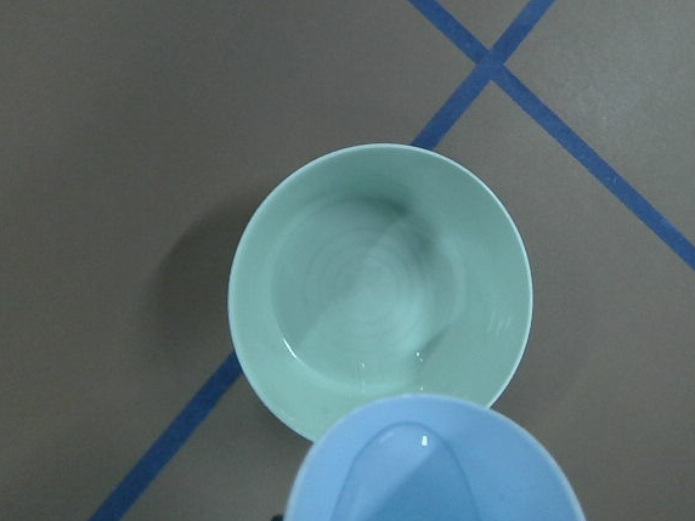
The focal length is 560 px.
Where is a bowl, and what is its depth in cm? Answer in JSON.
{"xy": [380, 279], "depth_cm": 25.5}
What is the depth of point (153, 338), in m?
0.238
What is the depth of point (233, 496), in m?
0.243
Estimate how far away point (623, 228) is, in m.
0.288
